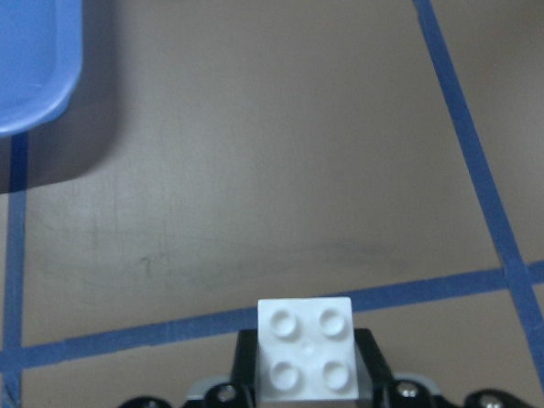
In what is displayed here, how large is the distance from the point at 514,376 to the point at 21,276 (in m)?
0.235

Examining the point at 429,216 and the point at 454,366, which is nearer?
the point at 454,366

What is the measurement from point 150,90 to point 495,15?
0.200m

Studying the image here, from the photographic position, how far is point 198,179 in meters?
0.223

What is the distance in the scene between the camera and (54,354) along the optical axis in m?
0.202

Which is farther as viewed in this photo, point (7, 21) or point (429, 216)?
point (7, 21)

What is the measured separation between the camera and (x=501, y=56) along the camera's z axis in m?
0.230

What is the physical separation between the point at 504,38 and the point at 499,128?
5.6cm

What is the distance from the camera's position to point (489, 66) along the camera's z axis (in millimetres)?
228

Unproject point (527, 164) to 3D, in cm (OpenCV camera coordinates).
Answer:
(12.6, -2.0, 20.9)

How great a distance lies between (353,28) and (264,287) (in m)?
0.155

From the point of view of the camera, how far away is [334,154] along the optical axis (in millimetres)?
221

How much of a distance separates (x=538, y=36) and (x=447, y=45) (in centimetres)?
4.9

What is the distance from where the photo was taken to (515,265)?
0.639ft

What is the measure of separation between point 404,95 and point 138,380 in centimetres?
19.4

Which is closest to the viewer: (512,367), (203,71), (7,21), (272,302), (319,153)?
(272,302)

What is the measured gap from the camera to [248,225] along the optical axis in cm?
21.3

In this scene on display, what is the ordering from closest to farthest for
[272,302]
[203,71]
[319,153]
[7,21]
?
[272,302]
[319,153]
[203,71]
[7,21]

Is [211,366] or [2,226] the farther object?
[2,226]

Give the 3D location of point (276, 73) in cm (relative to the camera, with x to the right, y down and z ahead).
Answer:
(0.2, -7.3, 23.9)

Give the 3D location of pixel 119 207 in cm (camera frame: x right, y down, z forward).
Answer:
(-7.9, 0.2, 22.2)

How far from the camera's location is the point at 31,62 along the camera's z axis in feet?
0.838

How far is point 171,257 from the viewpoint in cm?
21.1
